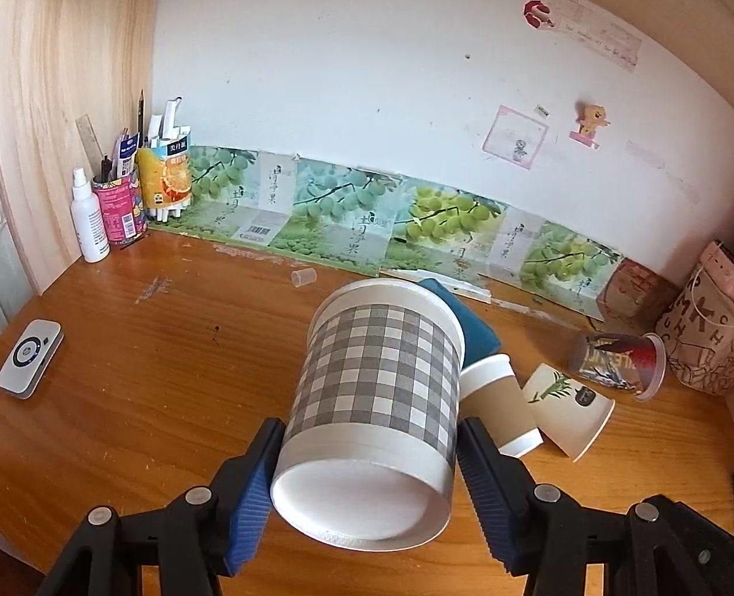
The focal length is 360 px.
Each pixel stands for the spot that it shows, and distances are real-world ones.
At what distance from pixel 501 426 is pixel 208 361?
0.264 meters

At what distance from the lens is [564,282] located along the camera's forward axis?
0.518 metres

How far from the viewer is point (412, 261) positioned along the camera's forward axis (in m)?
0.494

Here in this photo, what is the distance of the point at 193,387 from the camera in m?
0.284

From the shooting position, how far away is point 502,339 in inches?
15.93

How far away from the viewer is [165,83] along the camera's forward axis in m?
0.417

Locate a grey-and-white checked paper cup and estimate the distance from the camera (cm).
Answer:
(378, 392), 9.5 cm

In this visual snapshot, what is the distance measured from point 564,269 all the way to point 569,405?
0.303 meters

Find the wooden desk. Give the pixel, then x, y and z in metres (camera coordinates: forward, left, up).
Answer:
[148, 387], at (0.272, 0.198, -0.076)

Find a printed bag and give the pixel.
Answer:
(718, 329)

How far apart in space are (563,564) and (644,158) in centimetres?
54.3

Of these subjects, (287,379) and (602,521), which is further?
(287,379)

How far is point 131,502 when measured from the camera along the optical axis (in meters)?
0.191

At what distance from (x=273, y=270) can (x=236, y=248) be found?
7.2cm

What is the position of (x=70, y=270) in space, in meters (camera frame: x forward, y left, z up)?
(0.367, 0.407, 0.051)

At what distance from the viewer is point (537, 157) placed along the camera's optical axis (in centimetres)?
41.6

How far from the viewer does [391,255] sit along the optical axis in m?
0.496

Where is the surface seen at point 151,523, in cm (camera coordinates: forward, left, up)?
(6.1, 5.2, -5.2)

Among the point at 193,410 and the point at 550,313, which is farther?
the point at 550,313

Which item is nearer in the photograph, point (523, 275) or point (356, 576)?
point (356, 576)
